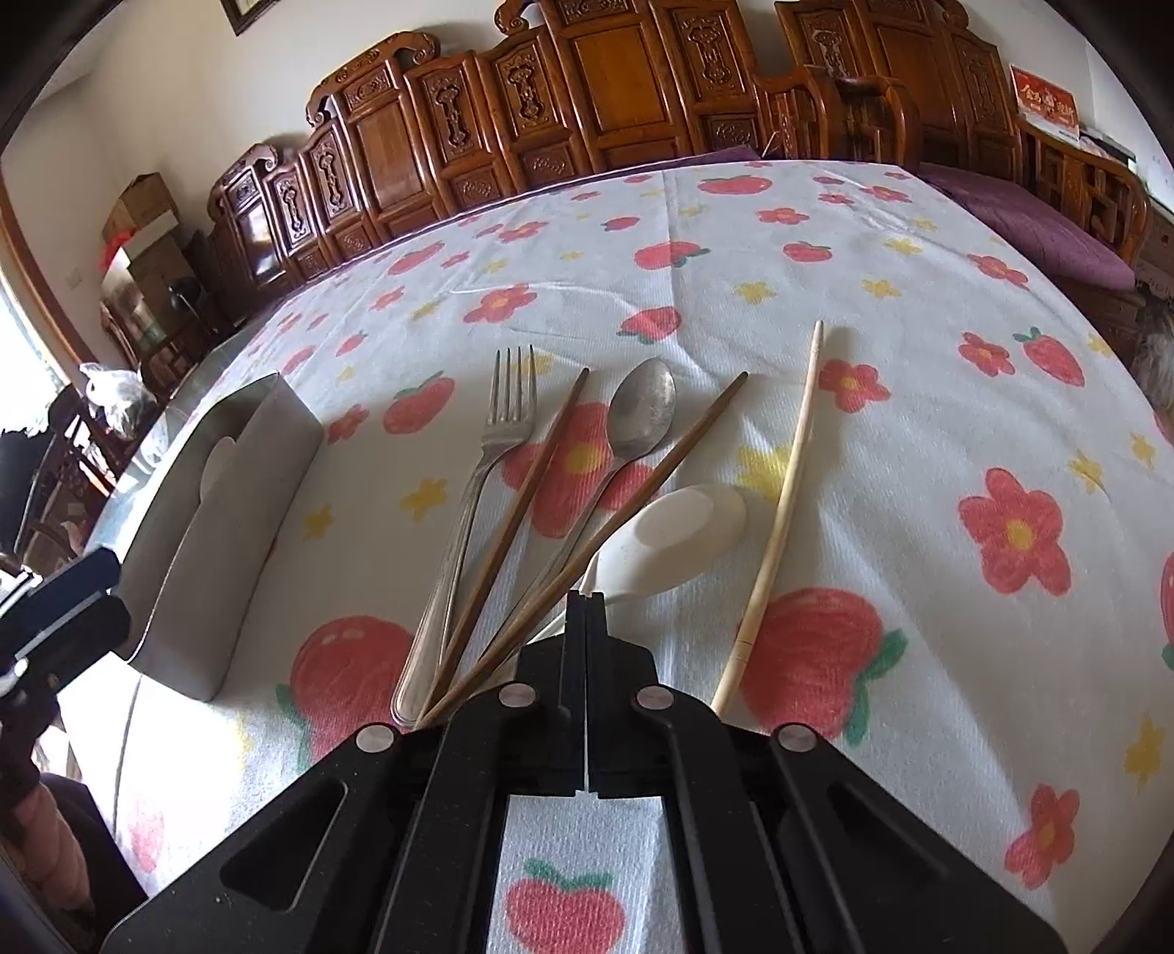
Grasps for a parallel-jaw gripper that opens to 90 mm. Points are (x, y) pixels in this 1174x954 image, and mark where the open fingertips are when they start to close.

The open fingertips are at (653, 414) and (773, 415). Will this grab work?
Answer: No

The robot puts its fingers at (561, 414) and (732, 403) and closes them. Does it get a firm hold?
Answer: Yes

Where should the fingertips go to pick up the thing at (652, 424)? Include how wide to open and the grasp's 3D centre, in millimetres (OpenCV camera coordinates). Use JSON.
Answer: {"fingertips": [[589, 410], [701, 409]], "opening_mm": 50, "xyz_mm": [25, -36, 188]}

